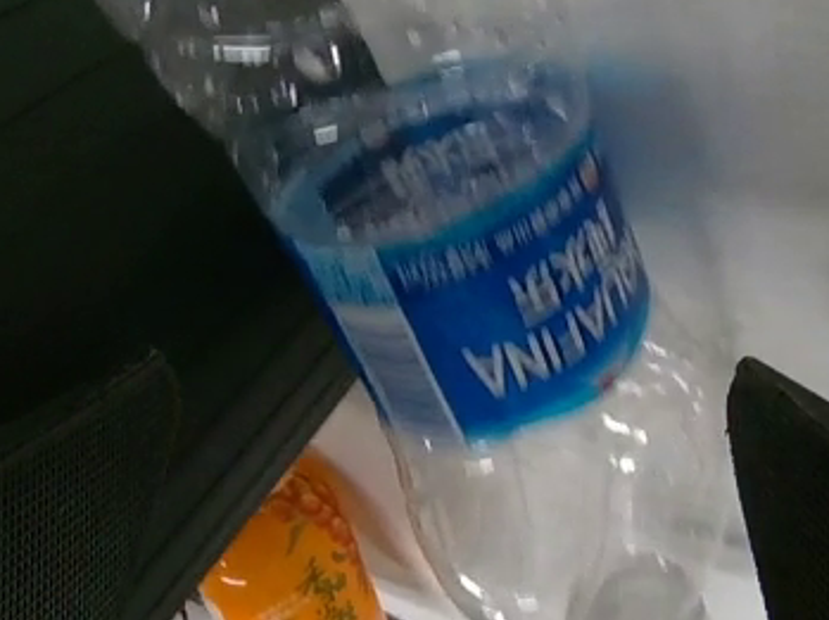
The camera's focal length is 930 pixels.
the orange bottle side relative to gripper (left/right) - left
